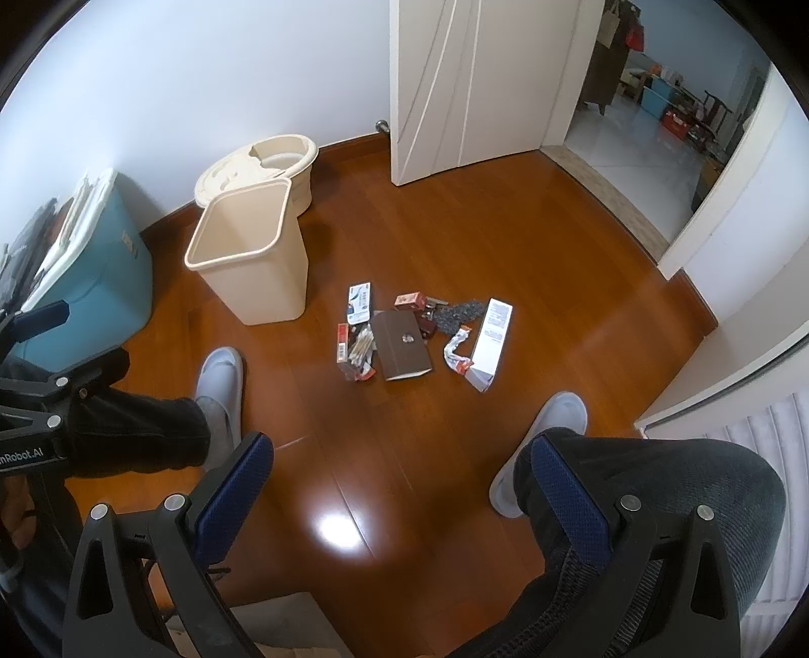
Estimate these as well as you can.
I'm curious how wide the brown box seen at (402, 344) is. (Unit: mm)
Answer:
94 mm
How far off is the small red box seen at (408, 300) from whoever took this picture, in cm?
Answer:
69.2 cm
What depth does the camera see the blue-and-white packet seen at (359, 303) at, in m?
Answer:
0.677 m
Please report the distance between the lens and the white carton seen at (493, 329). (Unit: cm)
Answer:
64.8 cm
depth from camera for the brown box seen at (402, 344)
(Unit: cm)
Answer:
62.4 cm
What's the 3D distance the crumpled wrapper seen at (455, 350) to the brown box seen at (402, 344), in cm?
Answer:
12.8 cm
